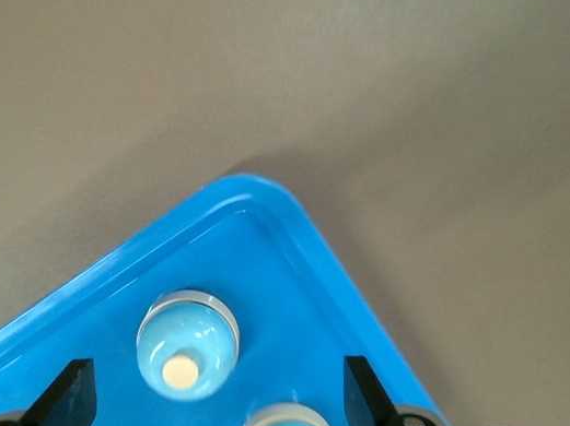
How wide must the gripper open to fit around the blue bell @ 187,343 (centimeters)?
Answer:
6
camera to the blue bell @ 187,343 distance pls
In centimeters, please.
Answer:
23
